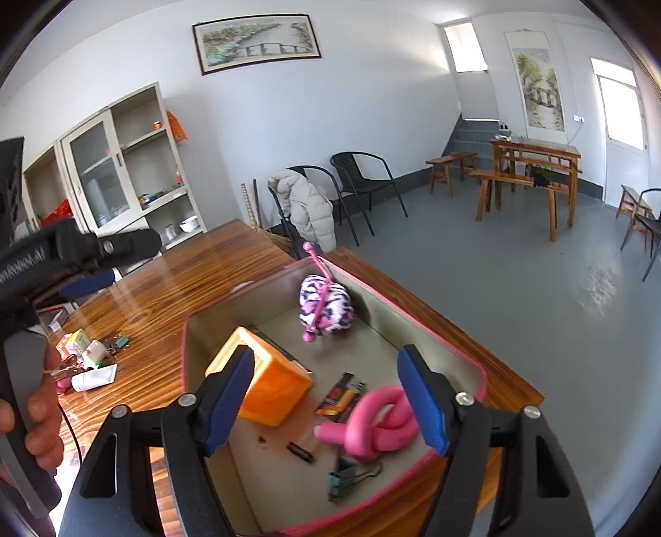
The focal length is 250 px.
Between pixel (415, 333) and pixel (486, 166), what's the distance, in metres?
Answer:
about 3.862 meters
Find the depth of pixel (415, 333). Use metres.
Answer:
about 0.184 meters
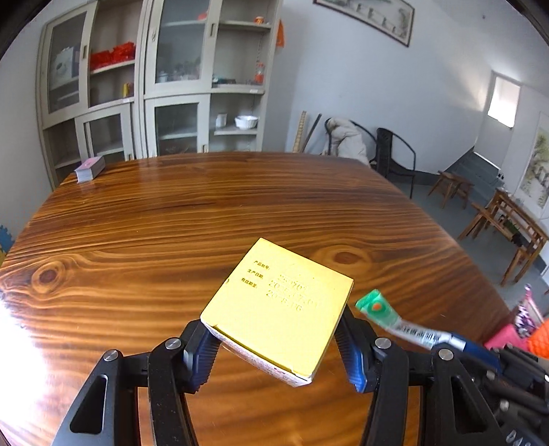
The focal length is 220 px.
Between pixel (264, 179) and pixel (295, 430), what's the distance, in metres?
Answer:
about 0.449 meters
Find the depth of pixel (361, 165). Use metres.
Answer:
about 0.688 meters
